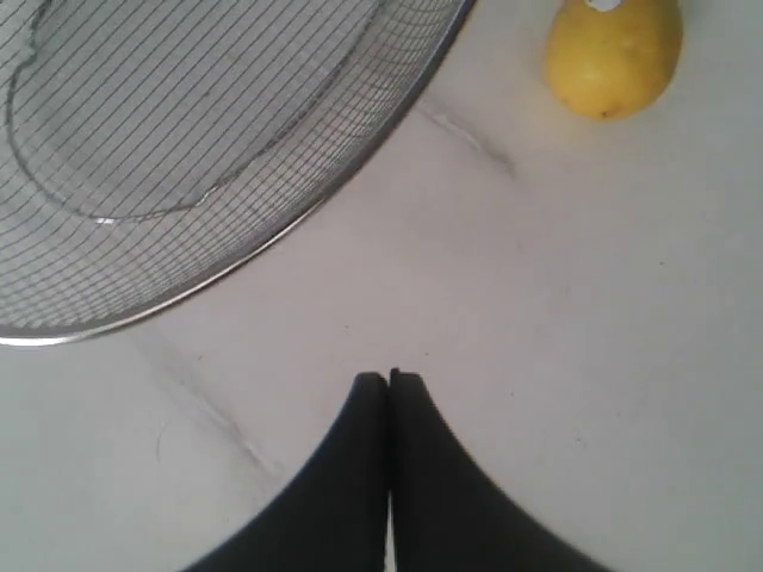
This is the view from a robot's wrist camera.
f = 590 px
- TCP advance needed to reach the lemon near (613, 54): 149 millimeters
- tool-frame planar end effector move to the lemon near (613, 54): 91 millimeters to the right, then 66 millimeters up
